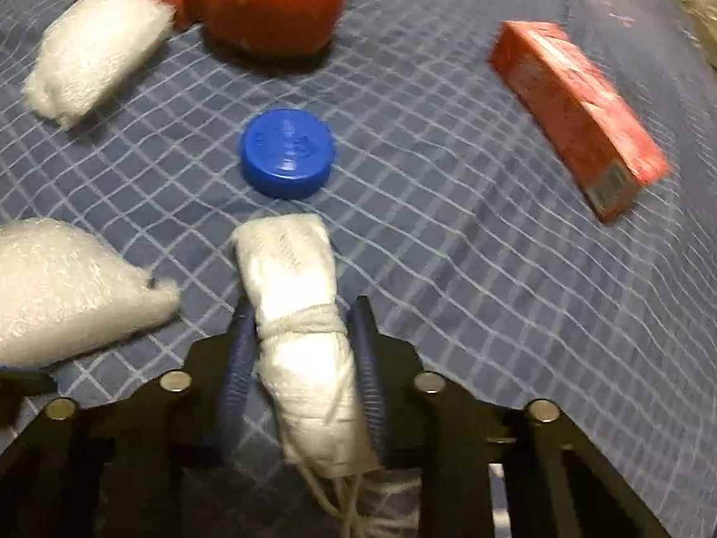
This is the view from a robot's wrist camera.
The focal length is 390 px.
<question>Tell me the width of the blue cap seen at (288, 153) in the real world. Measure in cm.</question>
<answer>3.7</answer>
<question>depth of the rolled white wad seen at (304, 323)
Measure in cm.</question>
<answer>10.6</answer>
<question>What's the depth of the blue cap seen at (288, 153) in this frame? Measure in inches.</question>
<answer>5.8</answer>
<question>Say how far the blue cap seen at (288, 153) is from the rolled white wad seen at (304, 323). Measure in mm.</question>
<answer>68</answer>
